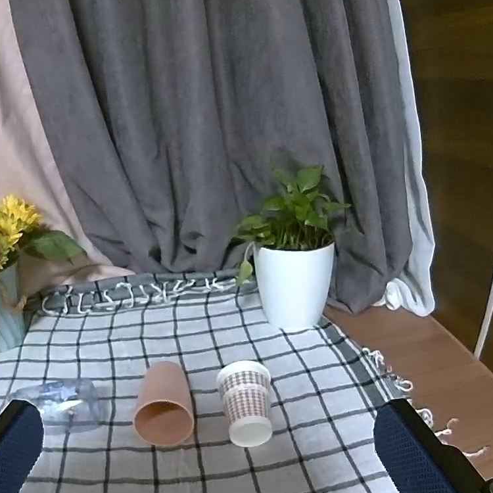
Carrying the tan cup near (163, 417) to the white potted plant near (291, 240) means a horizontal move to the right in the frame.
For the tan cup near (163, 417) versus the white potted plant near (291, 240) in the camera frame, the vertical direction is down.
